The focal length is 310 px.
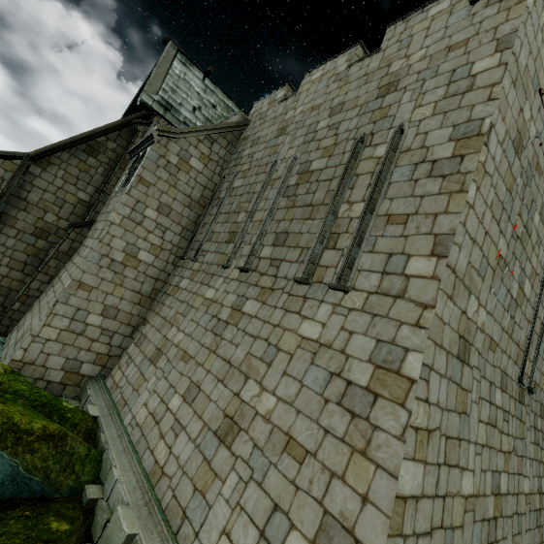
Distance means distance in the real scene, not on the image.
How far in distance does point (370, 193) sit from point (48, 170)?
1270 centimetres

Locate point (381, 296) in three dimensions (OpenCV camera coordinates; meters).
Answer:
(1.72, 0.37, 4.82)

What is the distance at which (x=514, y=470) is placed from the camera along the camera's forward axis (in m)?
6.28

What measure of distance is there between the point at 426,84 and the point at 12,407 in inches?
408

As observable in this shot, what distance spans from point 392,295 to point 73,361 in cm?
942

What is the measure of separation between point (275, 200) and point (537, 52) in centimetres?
606

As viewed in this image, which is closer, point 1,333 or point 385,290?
point 385,290

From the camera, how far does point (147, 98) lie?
14.0m

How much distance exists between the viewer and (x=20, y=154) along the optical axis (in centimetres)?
1145

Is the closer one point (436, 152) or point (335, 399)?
point (335, 399)

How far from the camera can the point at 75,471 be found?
6.06 metres

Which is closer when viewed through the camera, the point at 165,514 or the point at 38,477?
the point at 165,514

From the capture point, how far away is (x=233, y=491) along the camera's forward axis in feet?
15.0

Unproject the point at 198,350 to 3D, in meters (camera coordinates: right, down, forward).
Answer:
(-1.69, 1.80, 7.27)

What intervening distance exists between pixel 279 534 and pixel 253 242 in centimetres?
596

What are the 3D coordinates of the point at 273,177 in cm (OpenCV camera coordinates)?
(7, -277, 902)

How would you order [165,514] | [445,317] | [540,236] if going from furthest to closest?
1. [540,236]
2. [165,514]
3. [445,317]

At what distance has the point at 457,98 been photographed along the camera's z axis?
17.6ft

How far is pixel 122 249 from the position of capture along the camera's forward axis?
411 inches

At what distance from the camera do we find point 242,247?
8.61 m

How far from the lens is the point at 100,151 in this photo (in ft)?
43.4

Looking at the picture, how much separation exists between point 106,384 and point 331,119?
984 centimetres

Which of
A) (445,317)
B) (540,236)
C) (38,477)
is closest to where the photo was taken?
(445,317)
